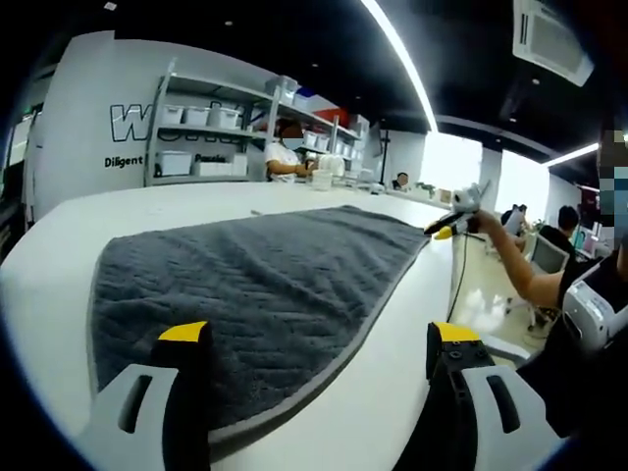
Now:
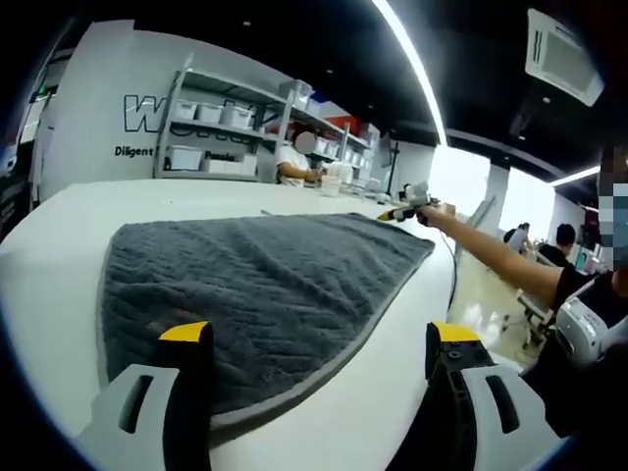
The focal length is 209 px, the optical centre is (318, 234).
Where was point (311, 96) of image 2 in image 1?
[297, 91]
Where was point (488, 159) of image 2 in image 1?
[479, 143]
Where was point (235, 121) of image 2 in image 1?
[223, 121]
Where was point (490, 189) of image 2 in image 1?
[483, 173]
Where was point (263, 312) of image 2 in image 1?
[249, 322]
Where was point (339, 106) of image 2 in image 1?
[326, 99]
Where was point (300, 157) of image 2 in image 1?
[289, 153]
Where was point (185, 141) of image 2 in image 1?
[175, 146]
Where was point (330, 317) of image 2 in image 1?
[321, 323]
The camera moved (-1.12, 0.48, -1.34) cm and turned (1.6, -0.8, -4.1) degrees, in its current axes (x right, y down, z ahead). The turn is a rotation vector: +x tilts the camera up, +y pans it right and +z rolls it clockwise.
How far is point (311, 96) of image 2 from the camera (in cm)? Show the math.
Match in image 1: (297, 91)
Lens distortion: too large to triangulate
Depth: about 352.4 cm
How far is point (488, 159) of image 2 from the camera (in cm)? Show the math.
Match in image 1: (479, 143)
Lens distortion: too large to triangulate
Depth: about 400.6 cm
